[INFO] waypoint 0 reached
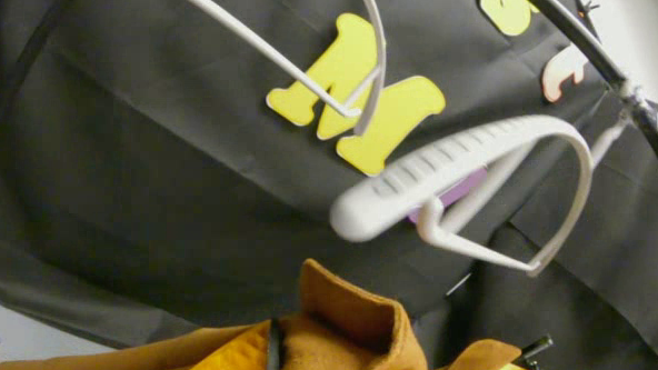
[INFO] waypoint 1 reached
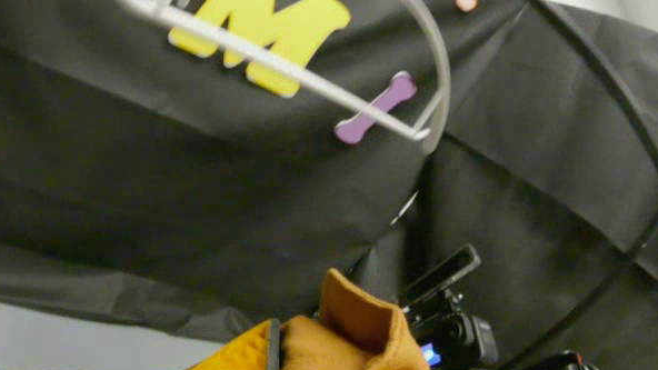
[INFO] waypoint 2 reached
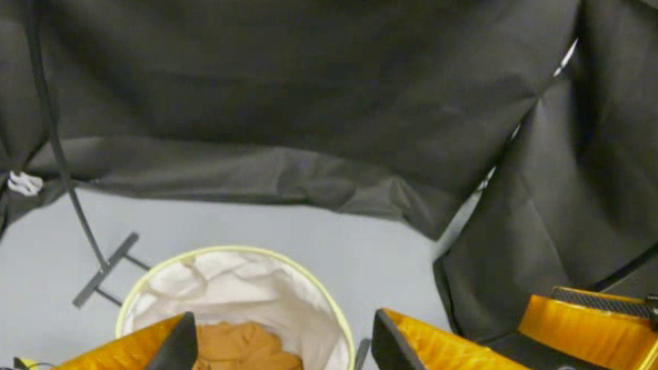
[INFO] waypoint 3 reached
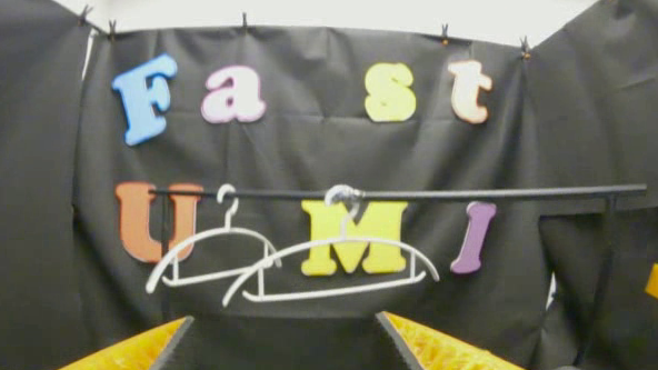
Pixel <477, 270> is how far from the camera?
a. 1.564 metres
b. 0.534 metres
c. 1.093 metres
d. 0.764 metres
c.

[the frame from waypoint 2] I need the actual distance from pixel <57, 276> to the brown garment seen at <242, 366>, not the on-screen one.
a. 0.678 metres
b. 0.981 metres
a.

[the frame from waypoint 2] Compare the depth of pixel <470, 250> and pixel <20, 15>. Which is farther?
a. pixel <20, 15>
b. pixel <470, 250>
b.

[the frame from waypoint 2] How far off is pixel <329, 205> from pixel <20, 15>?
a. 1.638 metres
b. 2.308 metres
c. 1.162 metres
c.

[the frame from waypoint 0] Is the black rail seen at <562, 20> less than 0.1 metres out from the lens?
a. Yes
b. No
b.

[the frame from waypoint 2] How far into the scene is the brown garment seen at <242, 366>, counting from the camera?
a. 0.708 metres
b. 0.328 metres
a.

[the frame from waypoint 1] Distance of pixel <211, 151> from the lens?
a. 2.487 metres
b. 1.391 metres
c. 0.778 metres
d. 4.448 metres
c.

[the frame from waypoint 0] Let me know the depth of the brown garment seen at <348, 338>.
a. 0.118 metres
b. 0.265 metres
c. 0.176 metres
a.

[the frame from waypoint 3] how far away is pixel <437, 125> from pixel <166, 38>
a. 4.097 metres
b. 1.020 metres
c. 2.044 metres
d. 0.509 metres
b.

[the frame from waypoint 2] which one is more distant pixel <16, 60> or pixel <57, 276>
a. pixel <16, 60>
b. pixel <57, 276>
b.

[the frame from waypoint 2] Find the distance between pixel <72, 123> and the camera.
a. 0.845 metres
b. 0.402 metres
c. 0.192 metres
a.

